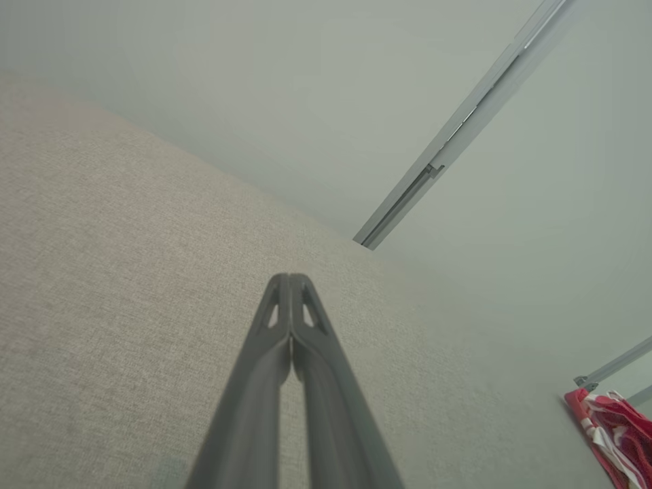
Operator: Which has the lower depth value, the point at (334, 83) or the garment located at (633, 445)?
A) the point at (334, 83)
B) the garment located at (633, 445)
Robot: B) the garment located at (633, 445)
Operator: Estimate the extra distance from the camera to the point at (474, 299) compared with the point at (161, 457).
A) 176.6 cm
B) 81.3 cm
C) 119.8 cm
Robot: B) 81.3 cm
Operator: Is the gap between the camera and the point at (516, 262) smaller than 40 cm?
A) No
B) Yes
Robot: A) No
Operator: Ranking the point at (180, 409) and the point at (526, 75) by distance from the camera, which comes out farther?
A) the point at (526, 75)
B) the point at (180, 409)
Robot: A) the point at (526, 75)
Operator: Depth to the point at (602, 122), please.
A) 120.4 cm
B) 73.1 cm
Robot: B) 73.1 cm
Operator: how far between the garment located at (633, 445) and the point at (526, 75)
A) 33.4 cm
B) 119.7 cm
C) 226.9 cm
D) 63.2 cm
Robot: D) 63.2 cm
Operator: distance the point at (334, 83) and the point at (474, 299)
A) 32.8 cm
B) 15.8 cm
C) 68.1 cm
Robot: C) 68.1 cm
Operator: need distance the point at (602, 122) to the point at (516, 262)
A) 8.5 cm
B) 35.5 cm
C) 4.2 cm
D) 17.4 cm
Robot: B) 35.5 cm
